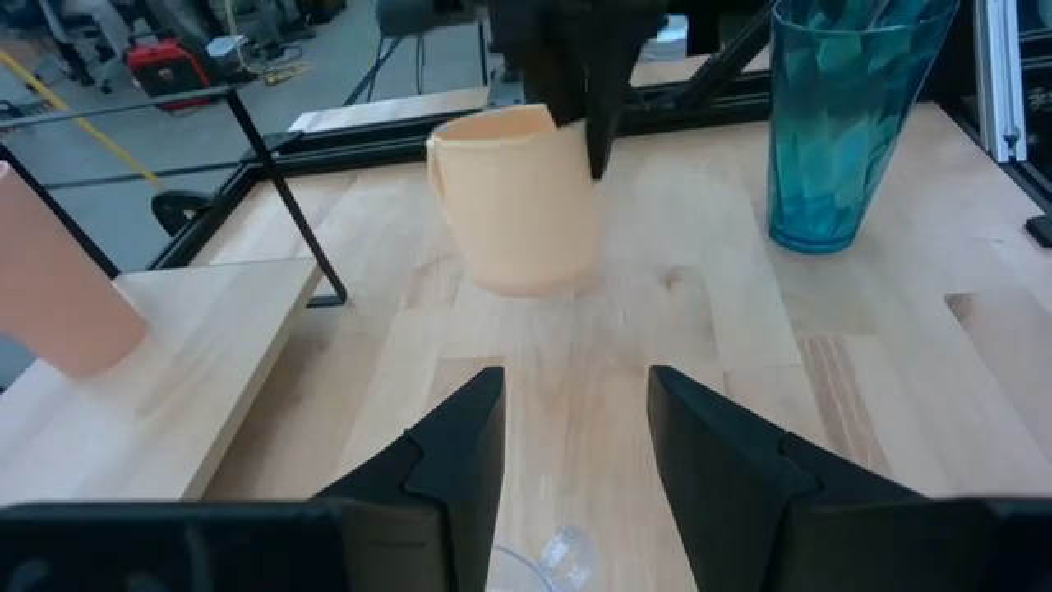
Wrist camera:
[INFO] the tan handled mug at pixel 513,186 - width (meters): 0.079
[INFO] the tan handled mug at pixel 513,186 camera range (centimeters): 25.6
